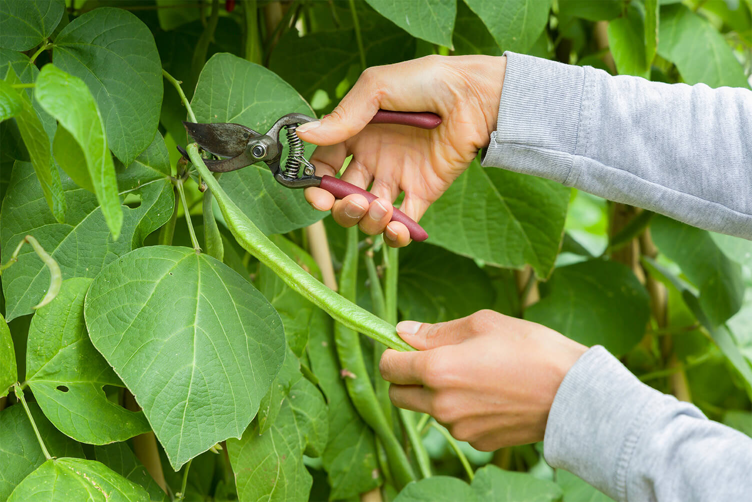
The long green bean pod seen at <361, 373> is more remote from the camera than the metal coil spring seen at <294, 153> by 13.4 cm.
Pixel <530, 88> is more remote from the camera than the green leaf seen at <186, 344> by 14.2 cm.
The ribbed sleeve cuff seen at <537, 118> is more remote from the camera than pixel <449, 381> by 11.5 cm.
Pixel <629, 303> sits 101.7 cm from the camera.
